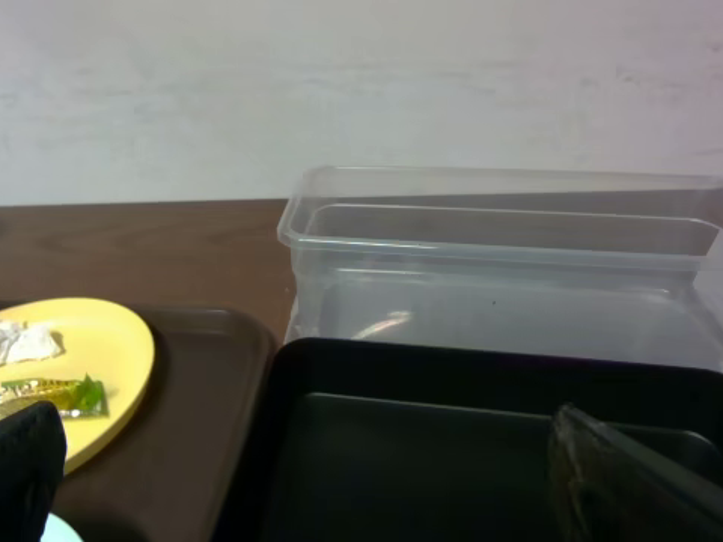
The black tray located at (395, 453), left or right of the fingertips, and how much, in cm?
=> For the black tray located at (395, 453): 5.5 cm right.
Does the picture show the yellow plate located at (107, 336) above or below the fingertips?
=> In the picture, the yellow plate located at (107, 336) is above the fingertips.
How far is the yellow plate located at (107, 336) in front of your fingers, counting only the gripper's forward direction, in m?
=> It's 0.249 m.
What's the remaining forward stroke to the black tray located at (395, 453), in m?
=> About 0.141 m.
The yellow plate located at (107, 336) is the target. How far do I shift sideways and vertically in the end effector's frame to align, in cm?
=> To line the gripper up with the yellow plate located at (107, 336) in its own frame, it should move 14.9 cm left and 13.3 cm down.
